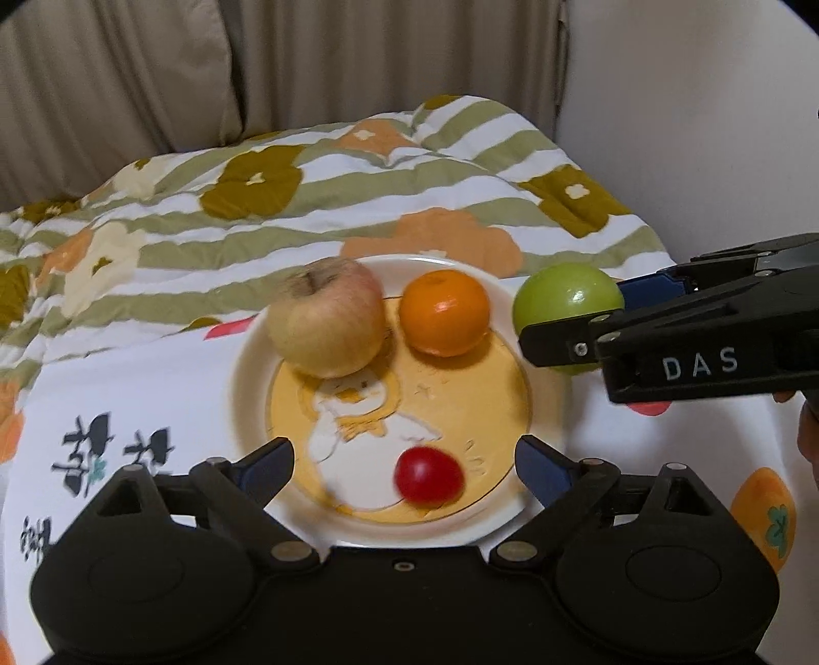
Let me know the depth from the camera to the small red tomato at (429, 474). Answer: 17.6 cm
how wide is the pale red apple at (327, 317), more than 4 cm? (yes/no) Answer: Yes
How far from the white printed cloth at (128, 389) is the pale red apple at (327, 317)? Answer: 19.0 cm
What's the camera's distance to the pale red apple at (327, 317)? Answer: 19.7 cm
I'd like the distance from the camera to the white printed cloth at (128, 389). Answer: 24.3 cm
